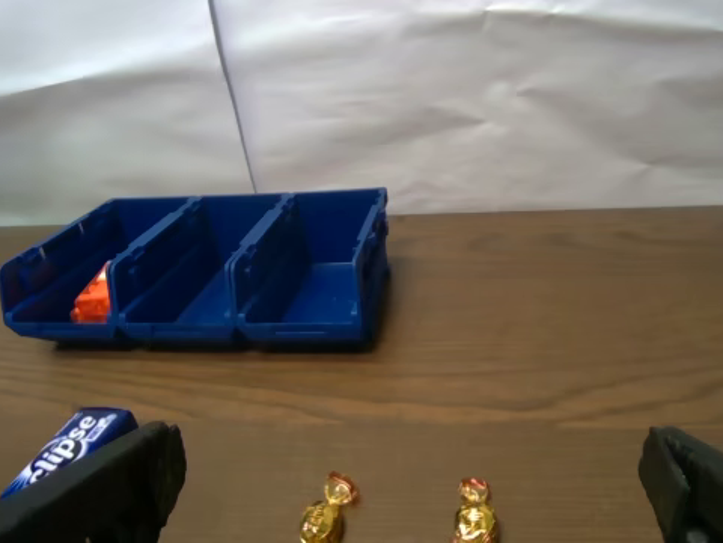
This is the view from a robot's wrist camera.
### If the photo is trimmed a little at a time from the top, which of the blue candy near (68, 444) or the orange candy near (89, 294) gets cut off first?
The orange candy.

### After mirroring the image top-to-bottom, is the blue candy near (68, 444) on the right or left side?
Left.

